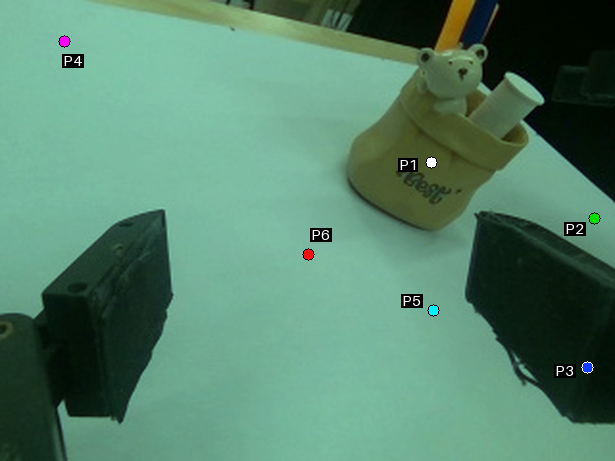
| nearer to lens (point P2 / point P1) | point P1 |
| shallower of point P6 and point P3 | point P3 |
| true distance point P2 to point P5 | 307 mm |
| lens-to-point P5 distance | 237 mm |
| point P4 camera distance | 251 mm |
